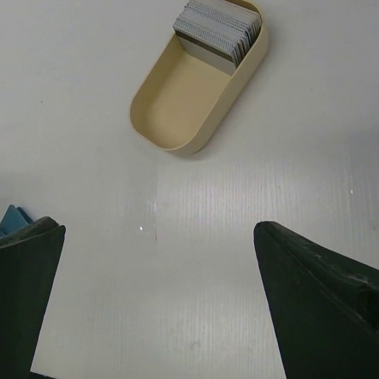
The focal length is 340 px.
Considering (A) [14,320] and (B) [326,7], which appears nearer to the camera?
(A) [14,320]

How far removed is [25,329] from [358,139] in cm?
33.5

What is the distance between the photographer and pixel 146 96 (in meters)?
0.414

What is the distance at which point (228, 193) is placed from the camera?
38.3 centimetres

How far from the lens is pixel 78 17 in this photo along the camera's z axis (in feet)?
1.697

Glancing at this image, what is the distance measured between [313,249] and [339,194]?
25.9 cm

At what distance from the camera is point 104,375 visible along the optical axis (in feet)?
1.348

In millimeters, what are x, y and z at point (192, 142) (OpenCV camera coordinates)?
(2, -52, 369)

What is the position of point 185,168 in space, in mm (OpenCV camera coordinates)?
(-6, -25, 408)

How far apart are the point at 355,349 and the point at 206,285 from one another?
312 millimetres

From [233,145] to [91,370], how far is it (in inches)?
13.09

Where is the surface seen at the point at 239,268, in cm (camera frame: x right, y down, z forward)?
(5.4, 8.4, 36.7)

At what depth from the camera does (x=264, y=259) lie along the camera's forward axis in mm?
139

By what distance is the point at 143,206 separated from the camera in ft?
1.389

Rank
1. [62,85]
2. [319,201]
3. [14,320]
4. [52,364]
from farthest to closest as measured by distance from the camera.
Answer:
[62,85]
[52,364]
[319,201]
[14,320]

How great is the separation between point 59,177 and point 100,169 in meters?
0.076

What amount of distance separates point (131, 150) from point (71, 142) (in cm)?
10.9

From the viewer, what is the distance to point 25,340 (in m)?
0.108

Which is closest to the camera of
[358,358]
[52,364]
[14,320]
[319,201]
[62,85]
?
[358,358]

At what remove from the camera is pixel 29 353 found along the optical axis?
0.365ft

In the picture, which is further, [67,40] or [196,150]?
[67,40]

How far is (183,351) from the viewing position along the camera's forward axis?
378 millimetres
